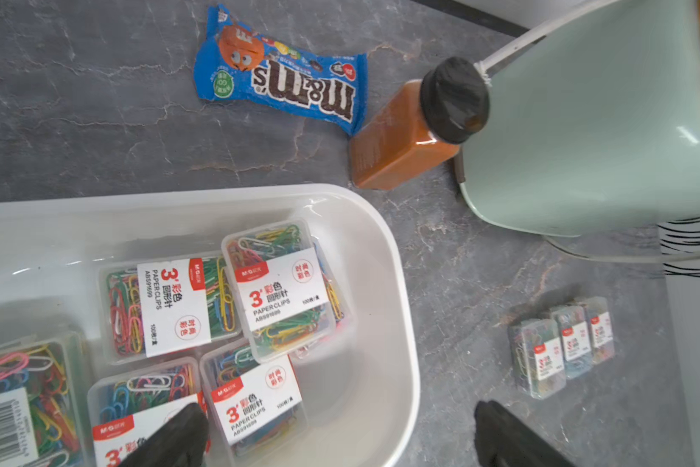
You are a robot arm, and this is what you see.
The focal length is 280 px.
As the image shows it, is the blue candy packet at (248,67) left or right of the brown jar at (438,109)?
Left
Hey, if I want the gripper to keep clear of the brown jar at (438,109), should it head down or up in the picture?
Down
